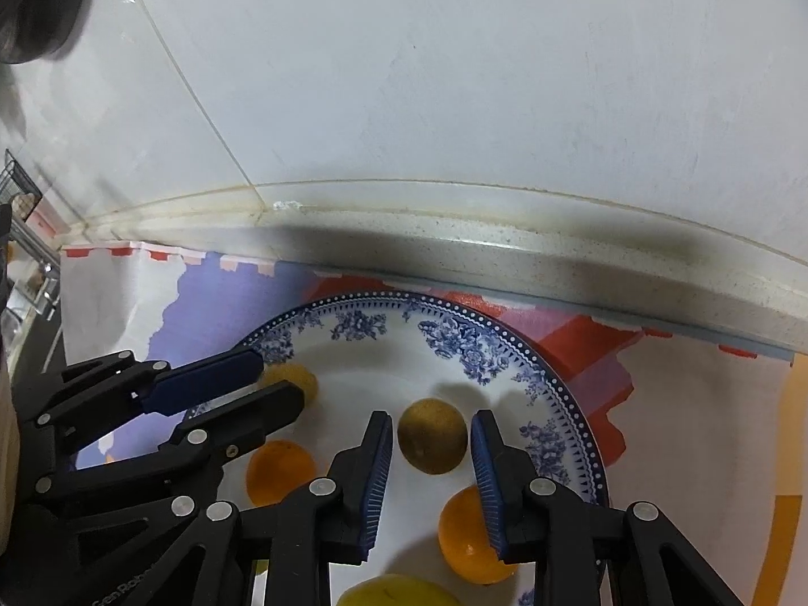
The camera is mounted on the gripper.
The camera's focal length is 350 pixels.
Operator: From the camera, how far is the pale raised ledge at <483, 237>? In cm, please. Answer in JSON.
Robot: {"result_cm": 14.3}
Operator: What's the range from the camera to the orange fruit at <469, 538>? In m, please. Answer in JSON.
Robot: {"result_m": 0.100}
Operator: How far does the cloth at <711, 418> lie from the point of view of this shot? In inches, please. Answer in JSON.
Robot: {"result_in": 4.7}
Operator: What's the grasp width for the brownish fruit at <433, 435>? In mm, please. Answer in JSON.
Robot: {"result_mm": 25}
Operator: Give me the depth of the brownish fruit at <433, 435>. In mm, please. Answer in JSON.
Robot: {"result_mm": 108}
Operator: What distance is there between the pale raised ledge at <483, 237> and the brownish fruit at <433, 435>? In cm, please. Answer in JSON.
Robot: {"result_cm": 8.3}
